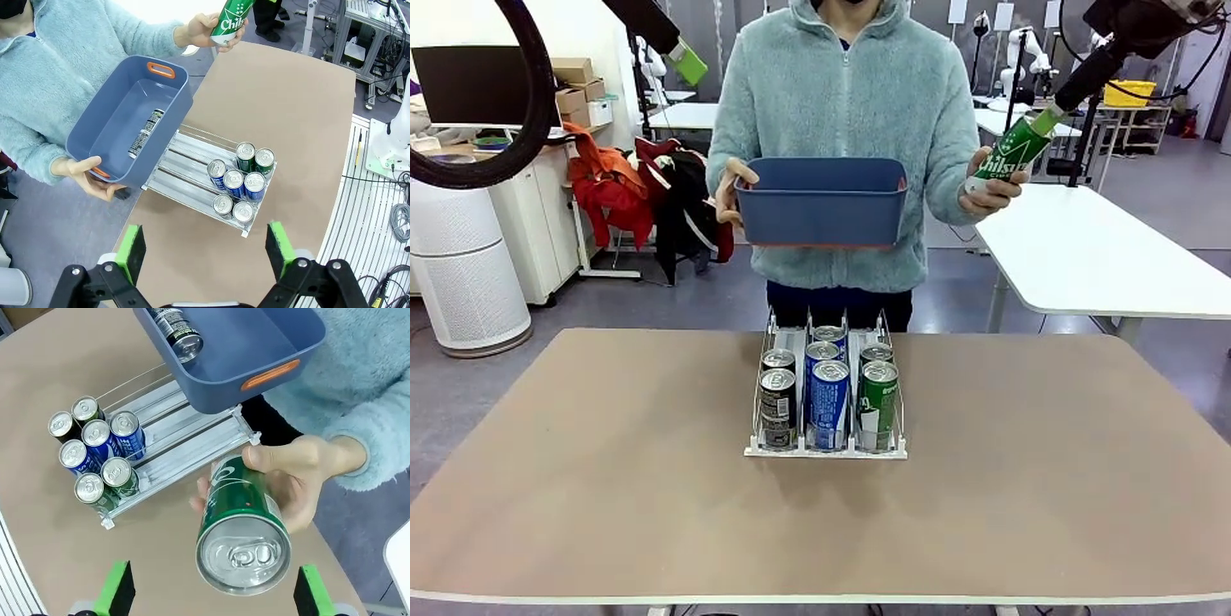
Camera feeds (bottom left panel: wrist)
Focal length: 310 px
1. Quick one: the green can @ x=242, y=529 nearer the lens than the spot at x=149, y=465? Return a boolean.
true
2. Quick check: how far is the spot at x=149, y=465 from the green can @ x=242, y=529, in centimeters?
49.4 cm
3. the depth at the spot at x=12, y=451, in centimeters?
63.9 cm
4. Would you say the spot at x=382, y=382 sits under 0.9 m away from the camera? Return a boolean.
true
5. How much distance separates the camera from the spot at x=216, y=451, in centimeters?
66.0 cm
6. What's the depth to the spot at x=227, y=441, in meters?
0.668 m
